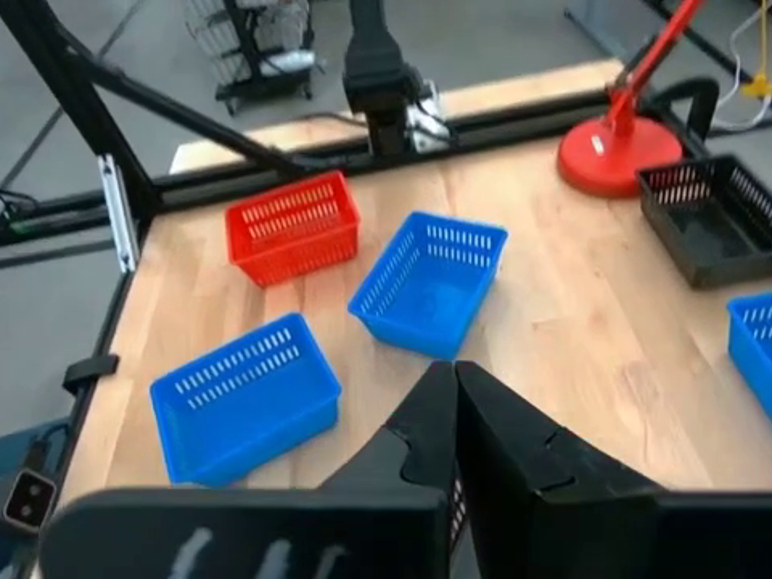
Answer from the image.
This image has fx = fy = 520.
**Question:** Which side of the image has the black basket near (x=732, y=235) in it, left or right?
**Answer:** Right

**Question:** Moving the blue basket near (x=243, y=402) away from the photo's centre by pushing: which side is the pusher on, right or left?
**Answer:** Right

